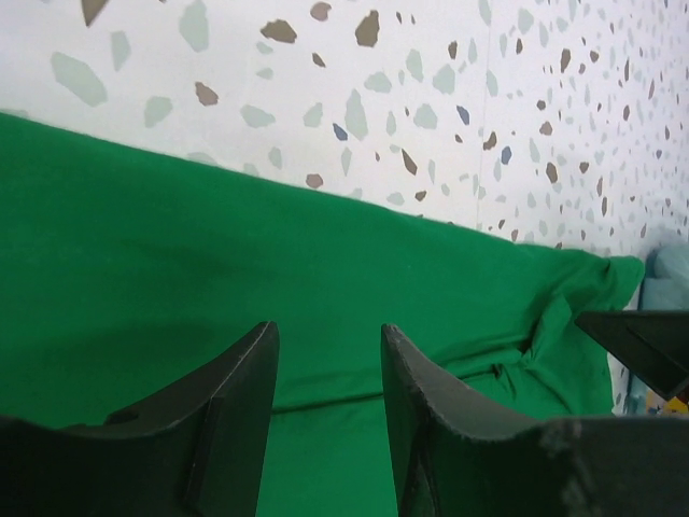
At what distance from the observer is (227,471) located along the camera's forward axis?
0.275 ft

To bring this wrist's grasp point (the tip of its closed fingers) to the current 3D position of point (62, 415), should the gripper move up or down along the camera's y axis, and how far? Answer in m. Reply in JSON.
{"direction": "down", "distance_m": 0.031}

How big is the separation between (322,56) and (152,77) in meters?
0.088

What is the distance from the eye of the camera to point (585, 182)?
0.404 meters

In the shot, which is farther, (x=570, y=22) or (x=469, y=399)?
(x=570, y=22)

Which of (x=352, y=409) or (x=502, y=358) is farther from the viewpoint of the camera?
(x=502, y=358)

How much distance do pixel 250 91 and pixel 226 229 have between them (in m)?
0.067

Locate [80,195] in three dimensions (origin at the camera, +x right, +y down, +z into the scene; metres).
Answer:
(-0.100, -0.025, 0.153)

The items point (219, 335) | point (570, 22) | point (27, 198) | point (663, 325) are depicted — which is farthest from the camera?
point (570, 22)

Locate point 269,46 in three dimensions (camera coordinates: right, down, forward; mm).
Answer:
(-39, -104, 201)

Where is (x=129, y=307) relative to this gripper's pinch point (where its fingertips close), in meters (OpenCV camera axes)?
(-0.080, -0.006, 0.017)

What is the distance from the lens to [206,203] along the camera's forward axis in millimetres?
181

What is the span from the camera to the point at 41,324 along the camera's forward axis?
0.148 metres

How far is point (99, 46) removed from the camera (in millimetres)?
159

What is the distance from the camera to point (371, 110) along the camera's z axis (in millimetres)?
241

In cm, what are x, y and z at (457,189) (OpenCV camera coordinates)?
(7.3, -5.0, 29.0)

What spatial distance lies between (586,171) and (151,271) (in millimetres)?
399

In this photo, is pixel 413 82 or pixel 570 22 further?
pixel 570 22

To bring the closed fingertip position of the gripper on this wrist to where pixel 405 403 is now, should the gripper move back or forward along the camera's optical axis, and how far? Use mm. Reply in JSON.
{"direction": "back", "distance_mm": 60}

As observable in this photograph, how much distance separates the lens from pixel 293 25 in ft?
0.681

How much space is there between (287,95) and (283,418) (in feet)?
0.524

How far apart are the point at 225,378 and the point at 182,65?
0.478 feet

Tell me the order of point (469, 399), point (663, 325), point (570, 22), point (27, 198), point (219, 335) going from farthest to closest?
point (570, 22), point (663, 325), point (219, 335), point (27, 198), point (469, 399)

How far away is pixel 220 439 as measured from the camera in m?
0.078

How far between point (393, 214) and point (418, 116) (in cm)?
6.8

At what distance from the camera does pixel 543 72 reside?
0.348 metres

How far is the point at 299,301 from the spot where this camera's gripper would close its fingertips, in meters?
0.066
